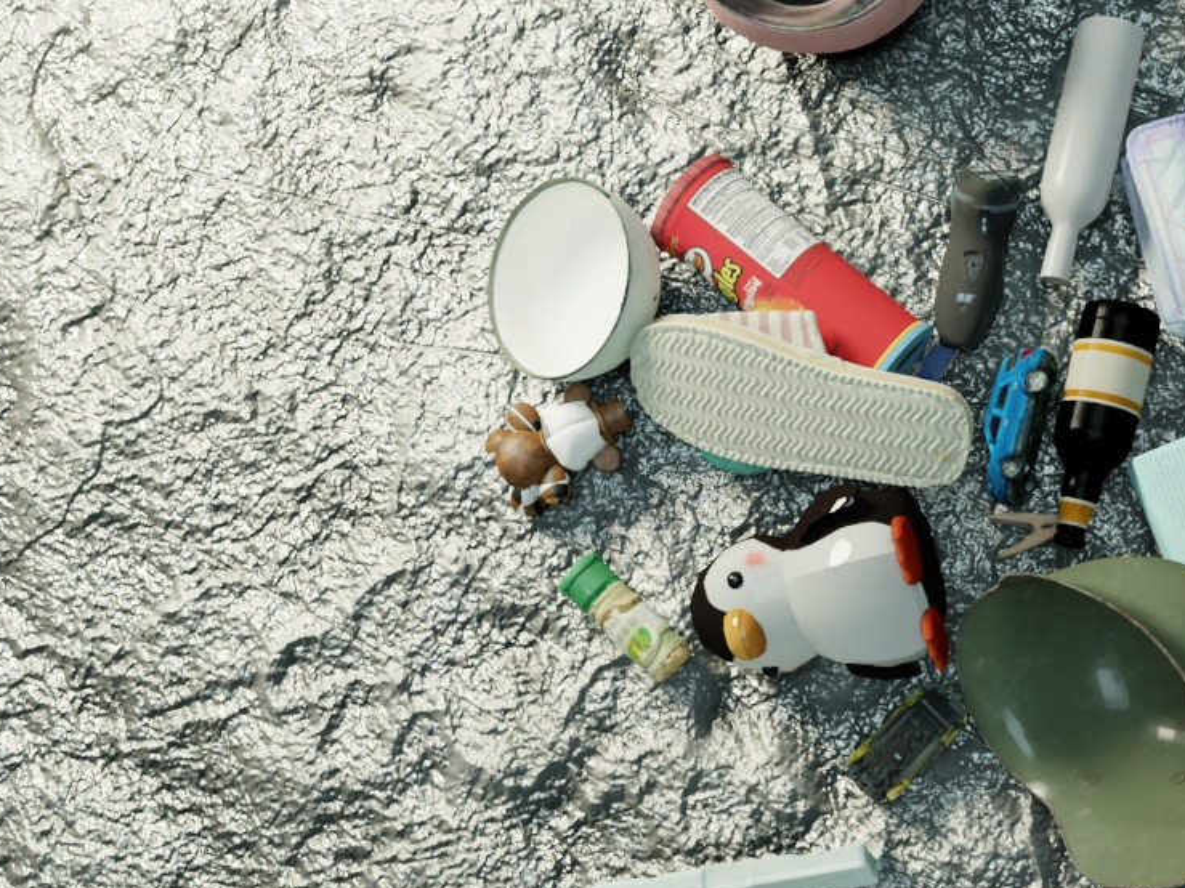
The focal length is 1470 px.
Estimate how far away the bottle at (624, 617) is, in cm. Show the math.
Edges: (571, 566), (679, 668)
Actual size ≈ 11.5 cm
Apparent size = sqrt((679 - 571)^2 + (668 - 566)^2) = 149 px
Distance = focal length * actual size / apparent size = 1470 * 11.5 / 149 = 113.5 cm
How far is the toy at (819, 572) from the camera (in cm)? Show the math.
Edges: (690, 596), (947, 596)
Actual size ≈ 19.1 cm
Apparent size = 947 - 690 = 257 px
Distance = focal length * actual size / apparent size = 1470 * 19.1 / 257 = 109.2 cm
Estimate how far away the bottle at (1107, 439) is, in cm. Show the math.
Edges: (1124, 301), (1072, 547)
Actual size ≈ 18.7 cm
Apparent size = sqrt((1124 - 1072)^2 + (547 - 301)^2) = 251 px
Distance = focal length * actual size / apparent size = 1470 * 18.7 / 251 = 109.5 cm
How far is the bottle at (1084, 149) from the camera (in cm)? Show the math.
Edges: (1115, 16), (1052, 284)
Actual size ≈ 20.8 cm
Apparent size = sqrt((1115 - 1052)^2 + (284 - 16)^2) = 275 px
Distance = focal length * actual size / apparent size = 1470 * 20.8 / 275 = 111.2 cm
